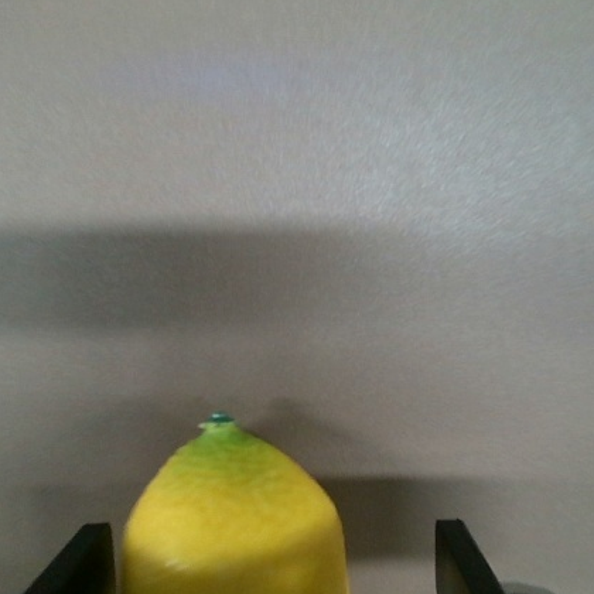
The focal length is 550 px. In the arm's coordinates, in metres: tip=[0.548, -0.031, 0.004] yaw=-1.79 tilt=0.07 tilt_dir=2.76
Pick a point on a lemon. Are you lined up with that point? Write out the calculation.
Lemon: at (235, 553)
Where the gripper would land: (275, 528)
Gap right in the image ≈ -0.006 m
Gap up in the image ≈ 0.018 m (as if seen from straight overhead; perspective puts the point's pixel below the landing spot)
Image right, in the arm's axes = (cos(yaw), sin(yaw)) = (cos(-1.79), sin(-1.79)) = (-0.217, -0.976)
Image up, in the arm's axes = (-sin(yaw), cos(yaw)) = (0.976, -0.217)
Move = gap right × image right + gap up × image up = -0.006 × (-0.217, -0.976) + 0.018 × (0.976, -0.217) = (0.019, 0.002) m
Goal = tip + move = (0.548, -0.031) + (0.019, 0.002) = (0.567, -0.029) m
Distance to move = √(0.019² + 0.002²) = 0.019 m
Lined up (within 0.02 m)? 0.019 < 0.02, so yes
